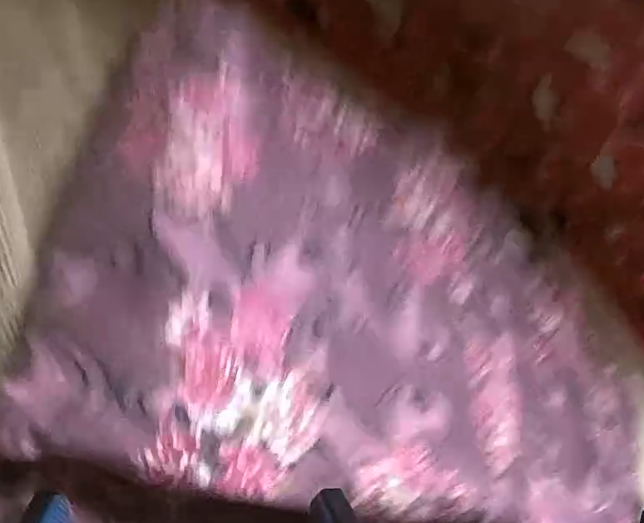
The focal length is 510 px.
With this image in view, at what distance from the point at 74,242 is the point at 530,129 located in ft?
1.115

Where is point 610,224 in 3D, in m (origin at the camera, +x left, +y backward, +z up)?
(-0.257, -0.403, 0.045)

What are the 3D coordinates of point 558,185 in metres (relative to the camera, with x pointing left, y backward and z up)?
(-0.196, -0.389, 0.069)

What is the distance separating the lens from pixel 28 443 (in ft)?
0.313

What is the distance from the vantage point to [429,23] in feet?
1.039

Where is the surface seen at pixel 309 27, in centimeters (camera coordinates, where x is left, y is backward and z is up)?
(0.1, -32.5, 16.0)

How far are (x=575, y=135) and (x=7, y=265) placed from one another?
0.383 metres

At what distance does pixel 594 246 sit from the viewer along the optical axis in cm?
42.1

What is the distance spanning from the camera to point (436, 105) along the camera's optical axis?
358mm

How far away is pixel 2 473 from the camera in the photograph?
0.305 ft

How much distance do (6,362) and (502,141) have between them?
362mm

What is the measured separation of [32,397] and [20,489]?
0.022 meters

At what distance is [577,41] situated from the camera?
12.08 inches

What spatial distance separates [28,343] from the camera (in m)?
0.108

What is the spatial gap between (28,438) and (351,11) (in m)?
0.315

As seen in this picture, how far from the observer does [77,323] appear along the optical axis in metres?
0.114

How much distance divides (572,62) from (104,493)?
377 mm

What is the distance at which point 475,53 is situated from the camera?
32.7 cm
